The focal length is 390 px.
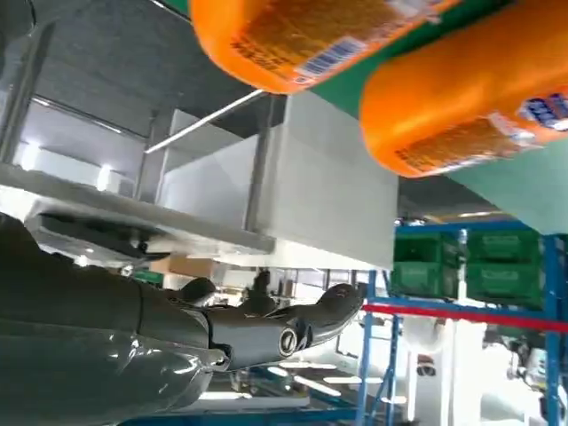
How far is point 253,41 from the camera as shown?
179 millimetres

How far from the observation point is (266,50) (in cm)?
18.5

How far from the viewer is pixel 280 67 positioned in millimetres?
196

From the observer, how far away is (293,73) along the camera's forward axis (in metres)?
0.201

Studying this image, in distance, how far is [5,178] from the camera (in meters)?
0.701

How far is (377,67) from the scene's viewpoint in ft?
0.865

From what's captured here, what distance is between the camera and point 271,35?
17.6 cm
